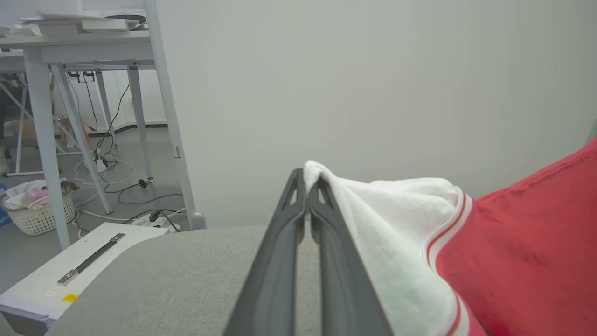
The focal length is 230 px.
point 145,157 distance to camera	150.0 cm
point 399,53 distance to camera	53.8 cm
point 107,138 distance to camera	225.7 cm
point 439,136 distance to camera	61.5 cm
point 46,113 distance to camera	72.5 cm
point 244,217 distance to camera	71.5 cm
